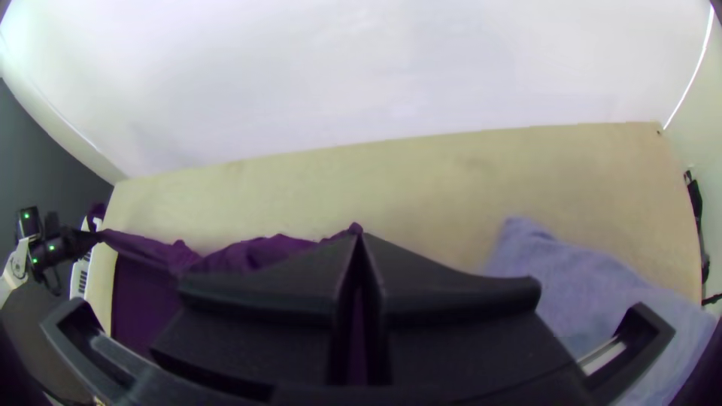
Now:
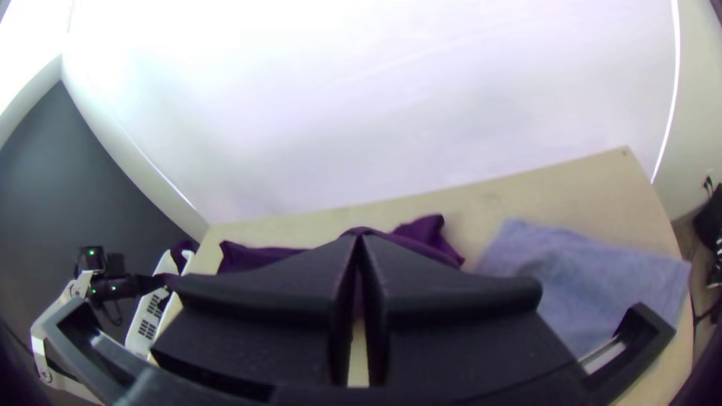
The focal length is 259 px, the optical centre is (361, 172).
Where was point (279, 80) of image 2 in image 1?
out of view
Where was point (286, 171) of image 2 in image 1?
[178, 107]
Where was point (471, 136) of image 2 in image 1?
[442, 56]
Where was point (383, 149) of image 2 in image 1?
[299, 68]
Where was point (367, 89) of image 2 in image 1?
out of view
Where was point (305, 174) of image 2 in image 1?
[200, 108]
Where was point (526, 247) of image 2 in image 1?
[557, 298]
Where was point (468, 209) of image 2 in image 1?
[437, 182]
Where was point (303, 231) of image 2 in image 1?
[188, 196]
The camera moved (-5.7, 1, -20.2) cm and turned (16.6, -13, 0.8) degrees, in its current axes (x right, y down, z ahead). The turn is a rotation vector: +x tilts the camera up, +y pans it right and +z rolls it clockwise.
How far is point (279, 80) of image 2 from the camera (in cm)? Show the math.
Same point in image 1: out of view, so can't triangulate
Depth by eye ≈ 51.3 cm
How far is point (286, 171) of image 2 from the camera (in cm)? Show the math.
Same point in image 1: (178, 107)
Lens distortion: too large to triangulate
Depth by eye ≈ 71.7 cm
